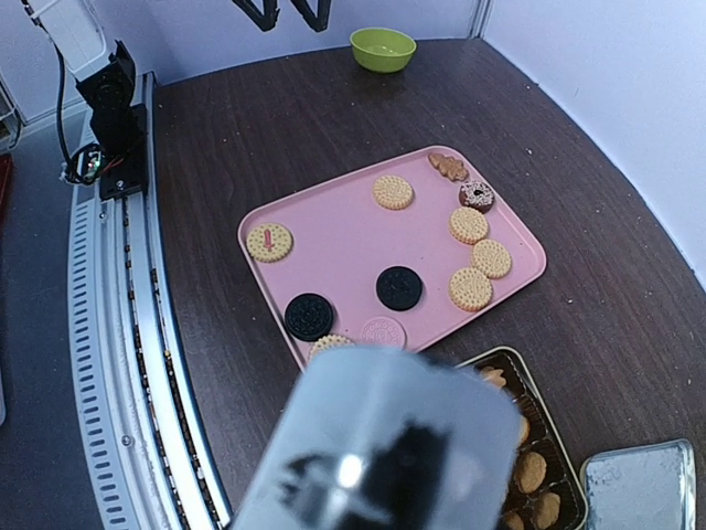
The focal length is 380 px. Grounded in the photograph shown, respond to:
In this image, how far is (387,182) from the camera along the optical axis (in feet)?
1.443

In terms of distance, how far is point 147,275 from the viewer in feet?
1.198

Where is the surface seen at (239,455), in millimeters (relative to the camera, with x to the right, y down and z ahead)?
(-104, 168, 286)

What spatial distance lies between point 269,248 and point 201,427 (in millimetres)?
192

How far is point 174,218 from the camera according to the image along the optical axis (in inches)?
16.01

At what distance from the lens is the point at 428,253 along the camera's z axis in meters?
0.405

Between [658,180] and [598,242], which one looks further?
[658,180]

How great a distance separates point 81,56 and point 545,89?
0.802 m

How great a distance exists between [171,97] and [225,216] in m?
0.294

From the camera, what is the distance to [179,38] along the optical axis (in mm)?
538

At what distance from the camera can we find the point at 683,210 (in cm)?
45.4

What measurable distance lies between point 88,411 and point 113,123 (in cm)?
34.1

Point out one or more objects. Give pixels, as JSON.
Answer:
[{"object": "green bowl", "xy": [383, 48]}]

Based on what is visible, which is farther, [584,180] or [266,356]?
[584,180]

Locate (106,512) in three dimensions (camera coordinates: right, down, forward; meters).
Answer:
(-0.232, 0.230, 0.235)

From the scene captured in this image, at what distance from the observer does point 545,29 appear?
588 millimetres

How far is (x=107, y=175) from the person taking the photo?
16.51 inches
